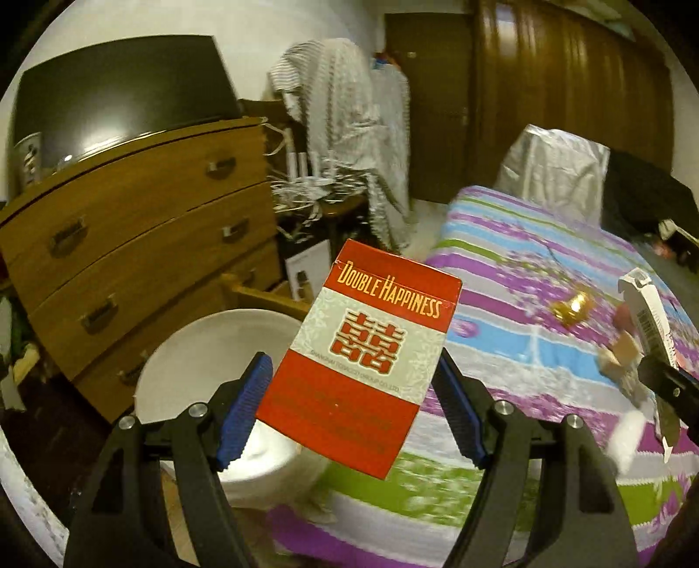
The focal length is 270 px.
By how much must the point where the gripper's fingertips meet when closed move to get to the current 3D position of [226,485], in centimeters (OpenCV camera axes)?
(-10.4, 12.8, 3.0)

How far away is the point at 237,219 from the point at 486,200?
35.95 inches

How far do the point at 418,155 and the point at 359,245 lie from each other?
2.642 meters

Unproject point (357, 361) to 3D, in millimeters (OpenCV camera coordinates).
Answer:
(2, 27, 97)

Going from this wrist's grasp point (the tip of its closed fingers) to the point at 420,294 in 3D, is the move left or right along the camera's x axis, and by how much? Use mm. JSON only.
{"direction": "right", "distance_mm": 28}

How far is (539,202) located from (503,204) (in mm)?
605

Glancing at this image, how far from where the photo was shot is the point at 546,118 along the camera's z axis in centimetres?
129.0

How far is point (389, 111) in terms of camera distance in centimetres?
155.4

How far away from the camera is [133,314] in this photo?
46.6 cm

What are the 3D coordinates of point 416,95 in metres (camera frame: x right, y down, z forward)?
(0.615, -1.858, 2.022)

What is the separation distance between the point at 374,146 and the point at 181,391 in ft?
4.276

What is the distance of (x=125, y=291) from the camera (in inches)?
17.19

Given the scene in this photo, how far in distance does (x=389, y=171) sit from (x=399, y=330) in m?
1.561

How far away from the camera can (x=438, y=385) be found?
0.331 feet

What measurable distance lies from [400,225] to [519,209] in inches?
30.39

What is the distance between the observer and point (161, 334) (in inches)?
22.03

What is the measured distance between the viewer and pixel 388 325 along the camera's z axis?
103 mm

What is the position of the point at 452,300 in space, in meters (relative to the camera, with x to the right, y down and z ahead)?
(0.041, 0.005, 0.105)

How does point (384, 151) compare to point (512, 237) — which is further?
point (384, 151)

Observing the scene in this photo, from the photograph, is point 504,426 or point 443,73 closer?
point 504,426

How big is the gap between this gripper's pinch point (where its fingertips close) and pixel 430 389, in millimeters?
185

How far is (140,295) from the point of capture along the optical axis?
0.476 m

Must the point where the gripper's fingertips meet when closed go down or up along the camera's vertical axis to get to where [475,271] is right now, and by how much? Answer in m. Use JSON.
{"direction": "up", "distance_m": 0.069}

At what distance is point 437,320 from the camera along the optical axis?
0.333ft

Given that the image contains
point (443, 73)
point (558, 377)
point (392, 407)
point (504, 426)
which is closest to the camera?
point (504, 426)

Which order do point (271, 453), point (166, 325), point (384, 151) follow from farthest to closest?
point (384, 151), point (166, 325), point (271, 453)

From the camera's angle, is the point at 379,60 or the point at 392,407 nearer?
the point at 392,407
